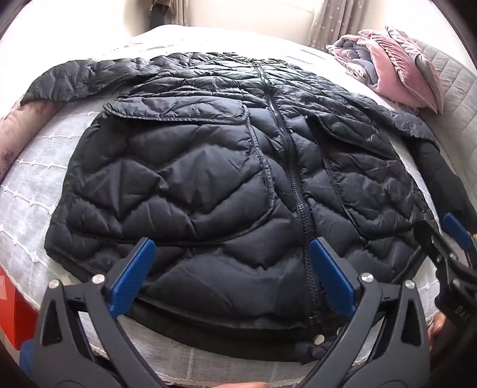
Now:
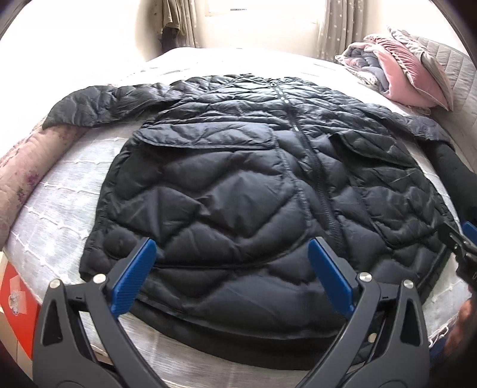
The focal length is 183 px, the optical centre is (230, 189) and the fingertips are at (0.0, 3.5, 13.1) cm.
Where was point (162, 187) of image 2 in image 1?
[126, 160]
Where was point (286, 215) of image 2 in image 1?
[249, 193]
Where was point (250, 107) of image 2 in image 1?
[227, 83]
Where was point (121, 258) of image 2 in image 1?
[82, 234]
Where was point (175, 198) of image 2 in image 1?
[137, 171]
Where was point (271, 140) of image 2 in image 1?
[242, 115]
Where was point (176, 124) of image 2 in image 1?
[148, 97]
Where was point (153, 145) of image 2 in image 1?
[121, 117]
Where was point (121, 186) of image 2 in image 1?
[88, 159]
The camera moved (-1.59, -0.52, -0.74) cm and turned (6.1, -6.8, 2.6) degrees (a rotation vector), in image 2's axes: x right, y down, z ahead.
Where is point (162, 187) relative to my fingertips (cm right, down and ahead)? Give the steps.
Same point in image 1: (126, 160)
Lens distortion: too large to triangulate
Estimated depth ~ 18.4 cm
Right of the camera ~ -7.2 cm
Down from the camera ~ -0.3 cm
From the fingertips = (right, down, depth) - fingertips = (-7.2, -0.3, 18.4) - (0.0, 3.5, 13.1) = (-7.2, -3.8, 5.3) cm
Between the fingers? no
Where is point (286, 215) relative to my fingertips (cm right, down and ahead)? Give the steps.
Same point in image 1: (249, 193)
Lens distortion: too large to triangulate
Estimated depth ~ 15.6 cm
Right of the camera ~ 5.0 cm
Down from the camera ~ 2.3 cm
From the fingertips = (right, down, depth) - fingertips = (5.0, 2.3, 15.6) - (0.0, 3.5, 13.1) = (5.0, -1.2, 2.5) cm
Between the fingers? no
